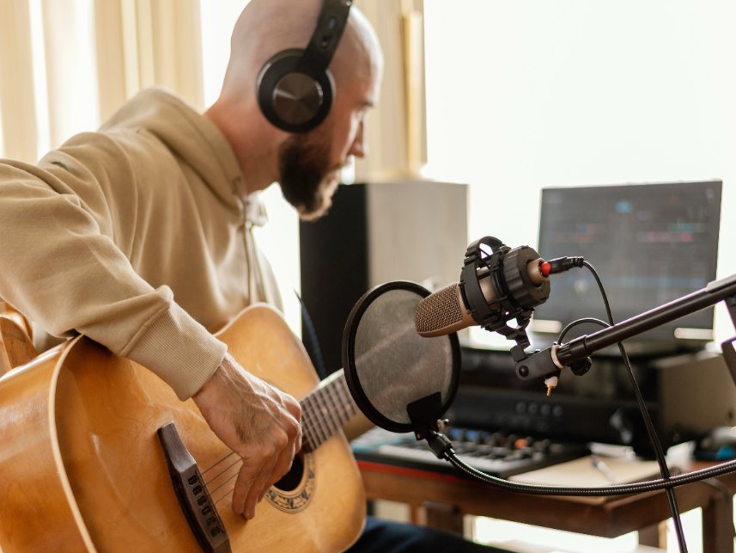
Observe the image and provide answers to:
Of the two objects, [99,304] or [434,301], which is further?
[99,304]

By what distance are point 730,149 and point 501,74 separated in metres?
0.58

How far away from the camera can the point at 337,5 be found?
4.58 ft

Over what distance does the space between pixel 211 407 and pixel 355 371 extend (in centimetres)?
26

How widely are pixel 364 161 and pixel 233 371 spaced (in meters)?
1.44

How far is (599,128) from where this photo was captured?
2080 millimetres

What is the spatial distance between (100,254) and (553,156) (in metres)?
1.37

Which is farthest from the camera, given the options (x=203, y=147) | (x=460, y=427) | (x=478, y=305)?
(x=460, y=427)

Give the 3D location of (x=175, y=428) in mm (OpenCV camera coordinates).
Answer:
(-232, 183, 1062)

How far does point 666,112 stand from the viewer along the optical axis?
78.1 inches

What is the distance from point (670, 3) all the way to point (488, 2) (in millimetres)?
451

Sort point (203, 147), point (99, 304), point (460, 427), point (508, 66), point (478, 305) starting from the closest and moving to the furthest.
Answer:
point (478, 305)
point (99, 304)
point (203, 147)
point (460, 427)
point (508, 66)

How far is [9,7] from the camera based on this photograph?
2689 mm

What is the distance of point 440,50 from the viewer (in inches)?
91.8

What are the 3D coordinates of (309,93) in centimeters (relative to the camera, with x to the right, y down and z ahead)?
(-9, -29, 143)

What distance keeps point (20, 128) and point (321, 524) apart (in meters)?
1.91

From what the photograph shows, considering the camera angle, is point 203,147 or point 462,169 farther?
point 462,169

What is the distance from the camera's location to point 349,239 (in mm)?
2033

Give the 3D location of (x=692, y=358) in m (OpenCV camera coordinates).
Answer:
(0.57, 0.14, 1.57)

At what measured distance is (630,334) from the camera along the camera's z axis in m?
0.69

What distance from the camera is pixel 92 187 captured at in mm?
1178

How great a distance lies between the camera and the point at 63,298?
100 centimetres
